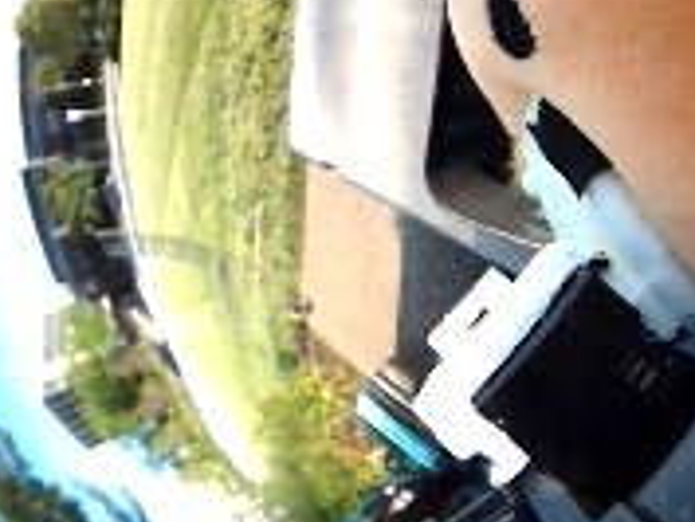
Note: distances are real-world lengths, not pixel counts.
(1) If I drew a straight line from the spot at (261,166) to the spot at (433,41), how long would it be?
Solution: ~1.69 m
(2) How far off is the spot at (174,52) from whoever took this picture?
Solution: ~2.44 m
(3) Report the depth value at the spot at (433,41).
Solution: ~0.31 m
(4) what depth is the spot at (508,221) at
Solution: ~0.24 m
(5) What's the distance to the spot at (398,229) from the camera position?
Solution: ~1.23 m
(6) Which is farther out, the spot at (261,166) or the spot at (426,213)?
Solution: the spot at (261,166)
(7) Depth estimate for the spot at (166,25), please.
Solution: ~2.43 m
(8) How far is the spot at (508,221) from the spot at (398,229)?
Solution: ~1.00 m
